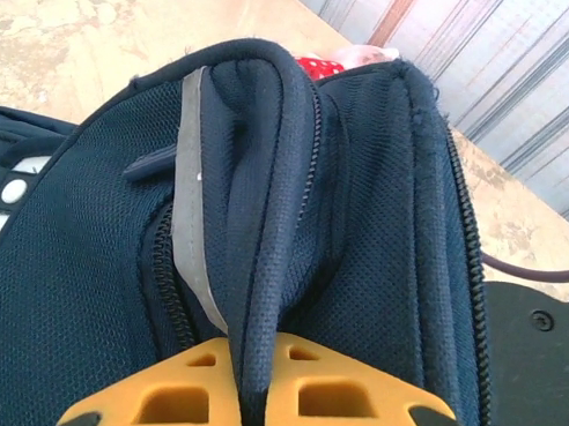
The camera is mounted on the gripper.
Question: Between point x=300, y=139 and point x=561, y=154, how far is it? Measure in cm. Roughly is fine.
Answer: roughly 72cm

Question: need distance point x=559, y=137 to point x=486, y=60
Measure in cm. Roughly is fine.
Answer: Estimated: 15cm.

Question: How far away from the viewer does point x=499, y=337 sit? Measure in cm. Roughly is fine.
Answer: The depth is 13cm.

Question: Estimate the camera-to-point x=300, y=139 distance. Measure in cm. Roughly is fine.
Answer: Its depth is about 8cm.

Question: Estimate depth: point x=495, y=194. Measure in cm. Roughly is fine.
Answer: 65cm.

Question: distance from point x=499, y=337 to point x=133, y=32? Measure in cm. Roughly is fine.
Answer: Estimated: 54cm.

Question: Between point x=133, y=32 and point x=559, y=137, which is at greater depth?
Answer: Point x=559, y=137 lies farther out.

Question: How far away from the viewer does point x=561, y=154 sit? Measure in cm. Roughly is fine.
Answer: The depth is 68cm.

